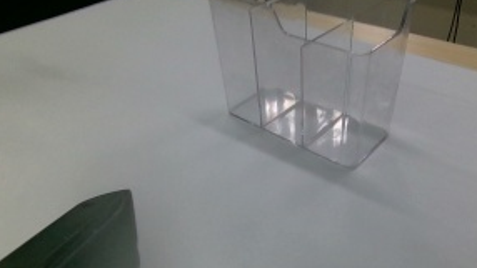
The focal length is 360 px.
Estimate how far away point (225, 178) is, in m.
0.25
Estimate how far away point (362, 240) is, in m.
0.21
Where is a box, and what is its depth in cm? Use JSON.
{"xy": [309, 69], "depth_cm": 22.0}
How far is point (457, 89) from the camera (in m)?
0.33
